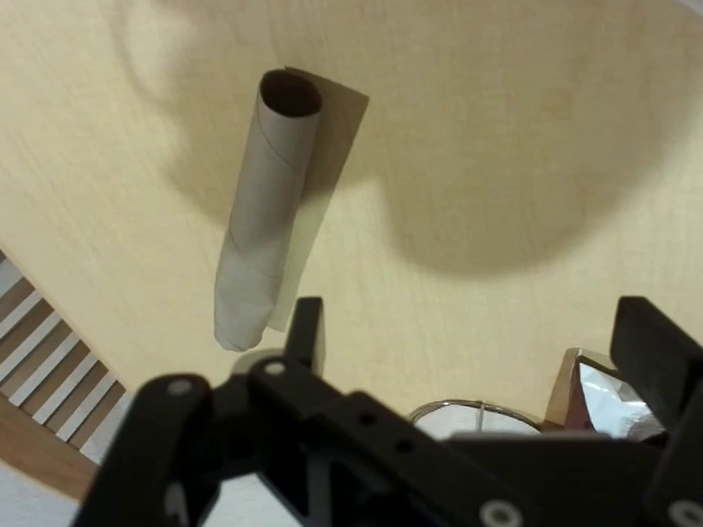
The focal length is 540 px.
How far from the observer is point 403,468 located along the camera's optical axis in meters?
0.079

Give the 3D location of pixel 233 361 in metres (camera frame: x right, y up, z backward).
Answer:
(-0.128, -0.108, -0.595)

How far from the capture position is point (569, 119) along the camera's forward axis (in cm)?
30.5

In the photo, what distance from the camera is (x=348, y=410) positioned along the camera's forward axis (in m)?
0.094

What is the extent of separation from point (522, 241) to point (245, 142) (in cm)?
20.7

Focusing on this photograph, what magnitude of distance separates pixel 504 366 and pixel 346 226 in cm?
19.3

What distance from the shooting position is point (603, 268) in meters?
0.370

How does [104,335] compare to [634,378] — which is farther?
[104,335]

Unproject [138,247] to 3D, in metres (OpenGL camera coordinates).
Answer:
(-0.194, 0.015, -0.499)

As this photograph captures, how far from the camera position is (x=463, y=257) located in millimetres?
399

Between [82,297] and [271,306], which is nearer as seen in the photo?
[271,306]

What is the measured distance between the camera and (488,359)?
0.471 m

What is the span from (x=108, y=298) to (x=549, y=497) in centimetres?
57.0

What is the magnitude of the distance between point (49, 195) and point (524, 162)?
40.2 cm

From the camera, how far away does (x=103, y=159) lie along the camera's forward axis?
0.432 metres

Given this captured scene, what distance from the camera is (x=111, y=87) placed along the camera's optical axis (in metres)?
0.380

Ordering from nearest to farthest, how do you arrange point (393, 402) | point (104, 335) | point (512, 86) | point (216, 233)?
1. point (512, 86)
2. point (216, 233)
3. point (393, 402)
4. point (104, 335)

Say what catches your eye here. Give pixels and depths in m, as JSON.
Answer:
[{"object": "core", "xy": [258, 226], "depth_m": 0.384}]
